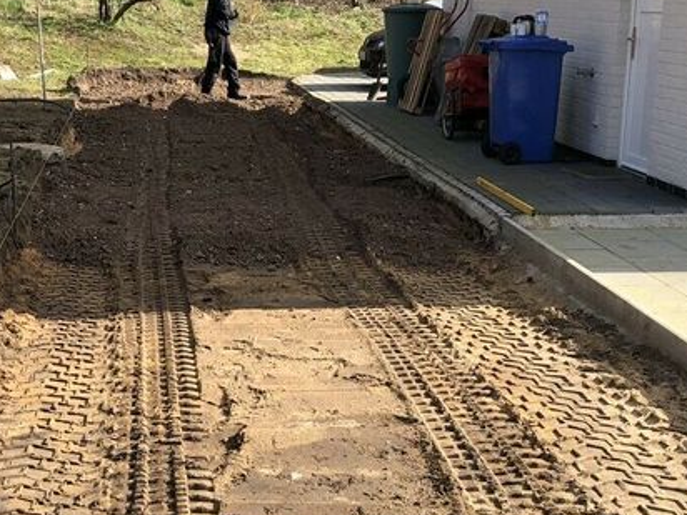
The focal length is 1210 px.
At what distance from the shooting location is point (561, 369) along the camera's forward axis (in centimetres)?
673

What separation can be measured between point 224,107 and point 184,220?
28.1 ft

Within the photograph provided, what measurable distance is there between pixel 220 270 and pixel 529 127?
474 cm

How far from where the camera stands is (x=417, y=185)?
12.3 meters

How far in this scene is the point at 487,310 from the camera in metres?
8.00

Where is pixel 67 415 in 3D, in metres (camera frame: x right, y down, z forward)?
(-1.38, 0.79, 5.99)

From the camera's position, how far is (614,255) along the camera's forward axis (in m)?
8.65

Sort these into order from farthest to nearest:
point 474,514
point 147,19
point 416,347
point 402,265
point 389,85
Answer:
point 147,19 → point 389,85 → point 402,265 → point 416,347 → point 474,514

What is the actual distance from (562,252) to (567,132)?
4.95 metres

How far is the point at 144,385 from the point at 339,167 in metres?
7.40

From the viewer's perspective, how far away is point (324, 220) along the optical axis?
424 inches

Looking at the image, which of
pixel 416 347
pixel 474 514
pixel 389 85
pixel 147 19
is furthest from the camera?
pixel 147 19

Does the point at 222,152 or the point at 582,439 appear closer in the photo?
the point at 582,439

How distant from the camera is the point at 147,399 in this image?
620 centimetres

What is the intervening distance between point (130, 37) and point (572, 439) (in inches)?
901

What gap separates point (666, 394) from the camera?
628 centimetres

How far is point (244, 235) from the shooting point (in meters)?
10.1

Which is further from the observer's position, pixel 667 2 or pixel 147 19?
pixel 147 19

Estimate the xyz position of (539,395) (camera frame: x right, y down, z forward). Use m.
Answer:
(1.03, 0.73, 6.28)

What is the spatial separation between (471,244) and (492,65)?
3.25 metres

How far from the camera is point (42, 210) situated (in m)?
10.8

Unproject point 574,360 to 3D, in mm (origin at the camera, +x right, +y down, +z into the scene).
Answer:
(1321, 593, 6884)

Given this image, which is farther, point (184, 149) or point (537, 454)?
point (184, 149)
